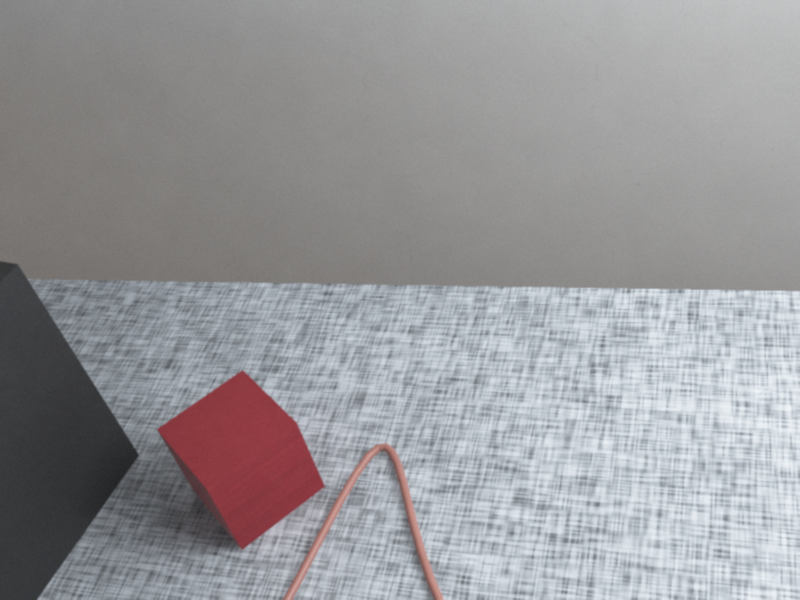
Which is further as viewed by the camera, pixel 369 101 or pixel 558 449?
pixel 369 101

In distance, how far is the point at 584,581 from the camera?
362 mm

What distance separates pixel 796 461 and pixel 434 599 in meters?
0.149

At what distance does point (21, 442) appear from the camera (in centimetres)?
38.9

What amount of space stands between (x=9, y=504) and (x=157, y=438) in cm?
8.5

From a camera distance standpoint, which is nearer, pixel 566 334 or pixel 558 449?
pixel 558 449

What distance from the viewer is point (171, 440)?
398mm

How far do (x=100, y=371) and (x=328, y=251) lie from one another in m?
0.316

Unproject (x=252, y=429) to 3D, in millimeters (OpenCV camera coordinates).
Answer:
(-59, 52, 393)

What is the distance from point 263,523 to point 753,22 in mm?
402

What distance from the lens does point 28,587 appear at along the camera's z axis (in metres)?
0.403

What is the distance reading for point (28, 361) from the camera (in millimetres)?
387

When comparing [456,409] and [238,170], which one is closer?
[456,409]

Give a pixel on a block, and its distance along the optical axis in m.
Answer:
(243, 457), 0.383 m

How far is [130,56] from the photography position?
2.307ft

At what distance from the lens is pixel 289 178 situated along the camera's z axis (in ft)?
2.457

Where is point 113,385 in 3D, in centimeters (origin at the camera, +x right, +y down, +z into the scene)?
(-14.4, 4.3, 49.4)

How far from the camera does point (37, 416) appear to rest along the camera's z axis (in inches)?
15.54
